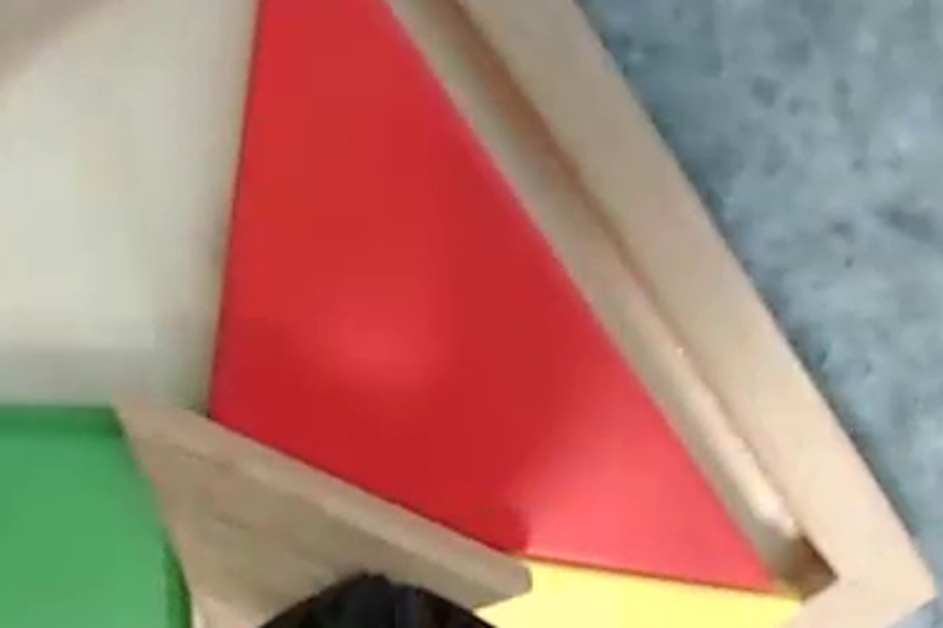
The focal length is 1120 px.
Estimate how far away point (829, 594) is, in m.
0.14
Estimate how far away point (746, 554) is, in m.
0.13
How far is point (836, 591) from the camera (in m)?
0.14
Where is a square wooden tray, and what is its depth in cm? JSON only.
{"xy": [686, 286], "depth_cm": 12.5}
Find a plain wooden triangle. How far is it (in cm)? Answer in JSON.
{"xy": [281, 509], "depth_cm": 12.4}
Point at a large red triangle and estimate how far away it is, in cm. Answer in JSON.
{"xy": [406, 296], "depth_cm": 12.2}
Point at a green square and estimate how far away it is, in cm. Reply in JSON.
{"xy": [8, 551], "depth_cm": 12.6}
